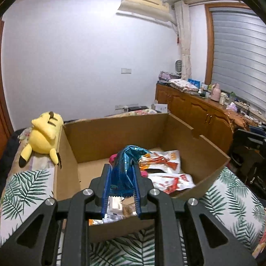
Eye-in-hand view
Hey, which is nearer the camera, the crumpled blue foil packet at <129, 155> or the yellow plush toy at <45, 133>?
Closer: the crumpled blue foil packet

In this picture, how far from the camera is the open cardboard box at <115, 131>?
Roughly 12.7 in from the viewpoint.

Please determine how far apart pixel <50, 99> and the crumpled blue foil packet at <129, 155> are.
74.1 in

Along the camera's viewing axis, how much farther is pixel <162, 60> than pixel <34, 148>?
My estimate is 52.6 in.

Give me the depth of pixel <121, 52>.
It's roughly 63.3 in from the lens.

What depth does the camera see pixel <50, 99> at?
Close to 58.6 in.

How far does the yellow plush toy at <45, 133> sit from the open cardboard box at <115, 131>?
~22.3 in

What's the camera's distance to pixel <87, 218>?
2.3 in or so.

